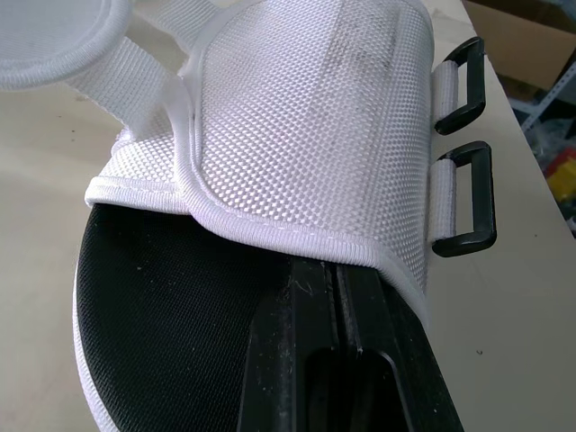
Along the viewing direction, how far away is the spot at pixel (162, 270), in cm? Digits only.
9.9

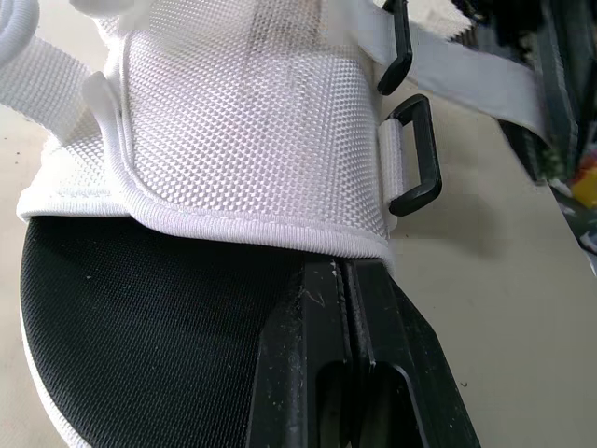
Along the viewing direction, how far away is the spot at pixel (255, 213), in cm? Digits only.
8.2

